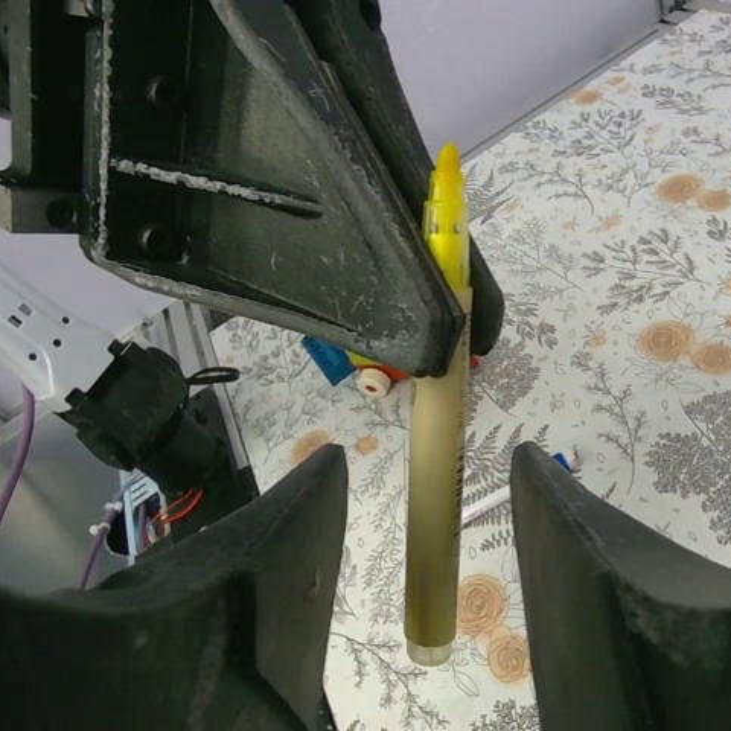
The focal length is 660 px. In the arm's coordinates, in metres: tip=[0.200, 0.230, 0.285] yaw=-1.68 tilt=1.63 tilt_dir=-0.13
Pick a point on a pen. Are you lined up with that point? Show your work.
Pen: pixel (439, 503)
Where the gripper would land if lowered vertically: (427, 453)
Error right in the image ~ 0.006 m
Error up in the image ~ -0.019 m
Image right, in the arm's axes = (cos(yaw), sin(yaw)) = (cos(-1.68), sin(-1.68)) = (-0.109, -0.994)
Image up, in the arm's axes = (-sin(yaw), cos(yaw)) = (0.994, -0.109)
Move = error right * image right + error up * image up = 0.006 * (-0.109, -0.994) + (-0.019) * (0.994, -0.109) = (-0.020, -0.004) m
Target = tip + move = (0.200, 0.230) + (-0.020, -0.004) = (0.180, 0.226) m
Distance to move = sqrt((-0.020)**2 + (-0.004)**2) = 0.02040 m
Lined up (within 0.02 m)? 0.02040 >= 0.02, so no
